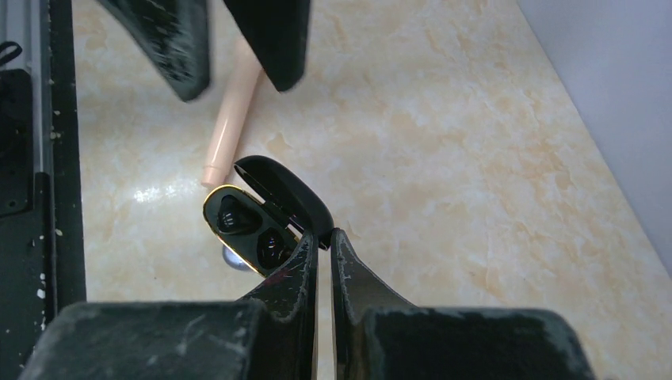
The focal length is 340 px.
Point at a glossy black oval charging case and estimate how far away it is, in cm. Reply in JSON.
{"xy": [248, 222], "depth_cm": 14.6}
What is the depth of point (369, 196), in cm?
44.4
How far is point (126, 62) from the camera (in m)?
0.47
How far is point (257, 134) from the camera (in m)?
0.46
